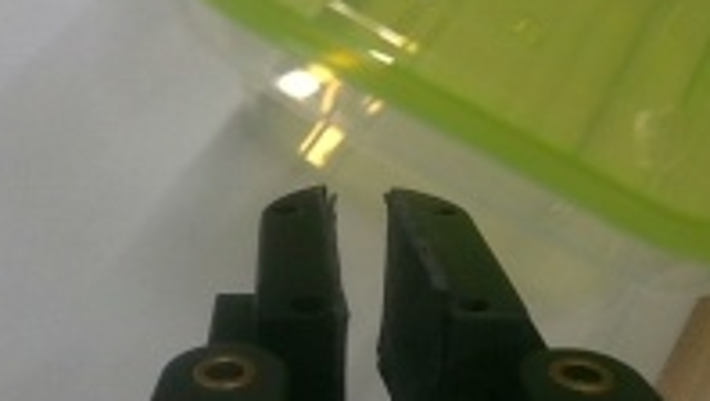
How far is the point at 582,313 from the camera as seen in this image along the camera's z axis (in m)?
0.161

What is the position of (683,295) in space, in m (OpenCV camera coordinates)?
(0.069, 0.020, 0.167)

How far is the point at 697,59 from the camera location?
0.665ft

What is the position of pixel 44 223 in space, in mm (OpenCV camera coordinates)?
(-61, 5, 151)

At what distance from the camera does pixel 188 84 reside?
0.570 ft

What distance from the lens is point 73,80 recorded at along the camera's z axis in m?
0.169

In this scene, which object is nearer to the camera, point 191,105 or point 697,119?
point 191,105

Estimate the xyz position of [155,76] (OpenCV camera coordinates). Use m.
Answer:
(-0.044, -0.027, 0.173)

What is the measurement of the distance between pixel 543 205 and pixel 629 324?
30mm

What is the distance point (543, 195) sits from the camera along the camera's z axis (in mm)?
171

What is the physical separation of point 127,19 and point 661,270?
13.0 centimetres

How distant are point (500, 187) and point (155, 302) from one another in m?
0.077

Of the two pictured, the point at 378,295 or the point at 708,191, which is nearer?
the point at 378,295

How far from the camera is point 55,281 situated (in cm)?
14.5

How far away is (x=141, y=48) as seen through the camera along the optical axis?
6.96 inches

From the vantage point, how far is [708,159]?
186mm

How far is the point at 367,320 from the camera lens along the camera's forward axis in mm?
150

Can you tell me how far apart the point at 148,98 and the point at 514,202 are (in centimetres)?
8.2

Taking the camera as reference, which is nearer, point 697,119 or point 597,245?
point 597,245

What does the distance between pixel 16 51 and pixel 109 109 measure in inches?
1.02

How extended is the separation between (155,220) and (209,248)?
1.3cm
